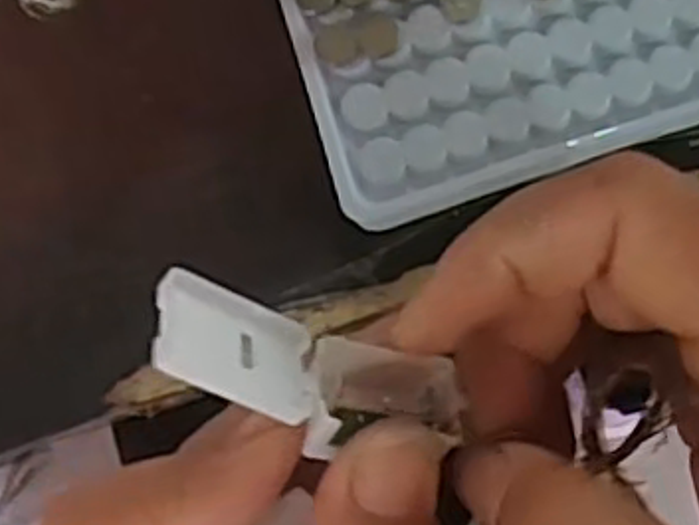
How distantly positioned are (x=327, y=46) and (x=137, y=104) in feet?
0.23

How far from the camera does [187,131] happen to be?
344 mm

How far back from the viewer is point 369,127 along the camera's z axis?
0.30 metres

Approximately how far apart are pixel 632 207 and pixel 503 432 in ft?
0.17

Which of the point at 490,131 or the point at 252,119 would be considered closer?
the point at 490,131

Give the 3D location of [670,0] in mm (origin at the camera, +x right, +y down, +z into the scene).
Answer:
(87, -71, 296)

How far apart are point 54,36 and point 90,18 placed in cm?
1.2

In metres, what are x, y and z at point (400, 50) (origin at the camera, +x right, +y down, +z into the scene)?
(0.014, -0.058, 0.306)

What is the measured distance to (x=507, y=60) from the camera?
301 millimetres

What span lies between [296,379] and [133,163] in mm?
167

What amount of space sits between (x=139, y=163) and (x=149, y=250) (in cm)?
2.6

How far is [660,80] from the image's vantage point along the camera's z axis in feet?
0.96

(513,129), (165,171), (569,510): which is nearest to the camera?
(569,510)

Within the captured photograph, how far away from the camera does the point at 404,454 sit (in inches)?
7.21

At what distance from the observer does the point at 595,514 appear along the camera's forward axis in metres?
0.17

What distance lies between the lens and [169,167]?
13.48 inches

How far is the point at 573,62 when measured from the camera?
11.73 inches

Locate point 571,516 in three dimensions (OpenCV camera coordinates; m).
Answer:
(0.034, 0.039, 0.172)

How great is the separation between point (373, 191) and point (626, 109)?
0.07 meters

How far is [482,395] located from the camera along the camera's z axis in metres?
0.20

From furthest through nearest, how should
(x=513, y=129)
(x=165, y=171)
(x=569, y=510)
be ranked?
(x=165, y=171) → (x=513, y=129) → (x=569, y=510)

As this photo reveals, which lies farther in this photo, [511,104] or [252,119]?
[252,119]

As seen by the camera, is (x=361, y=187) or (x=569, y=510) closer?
(x=569, y=510)
